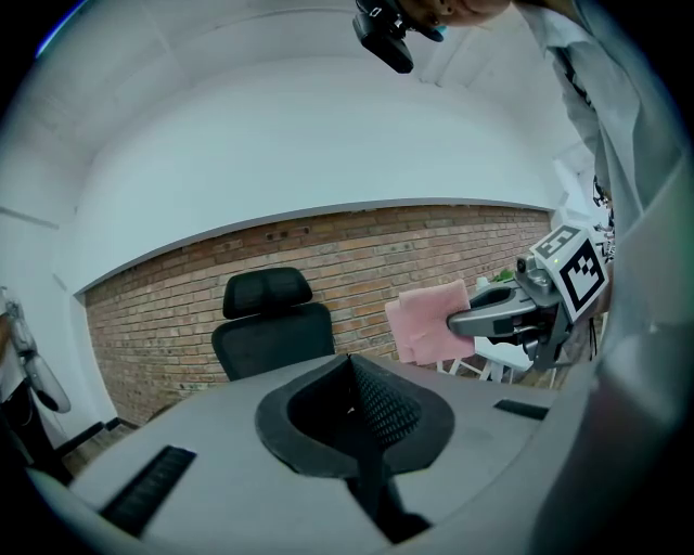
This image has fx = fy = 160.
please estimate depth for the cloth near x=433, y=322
197 millimeters.
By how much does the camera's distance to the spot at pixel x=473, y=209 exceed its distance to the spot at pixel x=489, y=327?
915 millimeters.
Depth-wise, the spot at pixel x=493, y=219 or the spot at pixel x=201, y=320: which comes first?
The spot at pixel x=201, y=320.
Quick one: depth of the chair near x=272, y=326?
682 millimeters.
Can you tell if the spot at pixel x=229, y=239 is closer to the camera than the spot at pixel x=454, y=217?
Yes.
